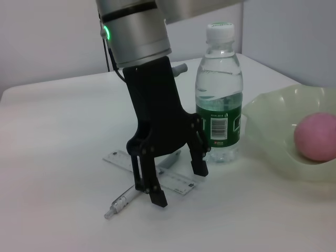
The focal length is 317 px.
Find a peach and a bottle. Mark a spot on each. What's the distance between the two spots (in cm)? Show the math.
Peach: at (316, 136), depth ≈ 39.3 cm
Bottle: at (218, 94), depth ≈ 38.1 cm
Gap in the image plane ≈ 13.1 cm
Depth gap = 39.3 - 38.1 = 1.2 cm
Straight-line distance = √(gap in the image plane² + depth gap²) = √(13.1² + 1.2²) = 13.2 cm
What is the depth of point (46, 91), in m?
0.697
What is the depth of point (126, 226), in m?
0.341
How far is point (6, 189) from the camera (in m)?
0.408
